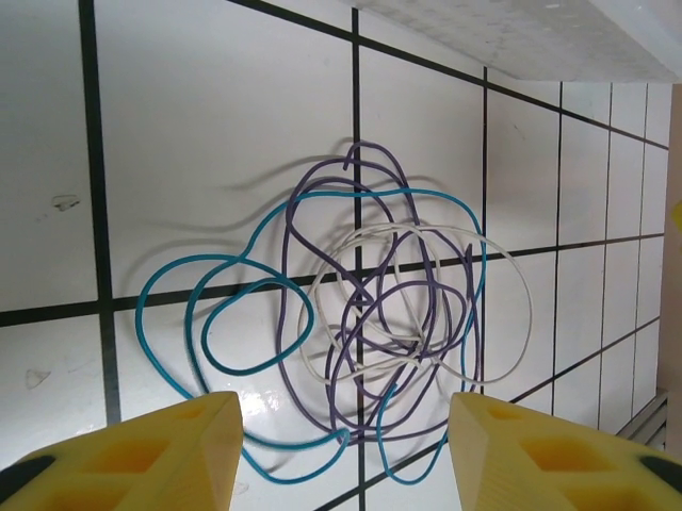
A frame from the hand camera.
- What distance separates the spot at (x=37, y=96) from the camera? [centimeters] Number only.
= 10.9
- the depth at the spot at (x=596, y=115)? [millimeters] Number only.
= 345
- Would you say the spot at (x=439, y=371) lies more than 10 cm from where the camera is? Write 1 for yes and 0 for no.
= 1
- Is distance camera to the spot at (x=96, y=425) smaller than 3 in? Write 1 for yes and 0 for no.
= 0
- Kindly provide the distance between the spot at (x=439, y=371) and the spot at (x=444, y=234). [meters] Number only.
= 0.074
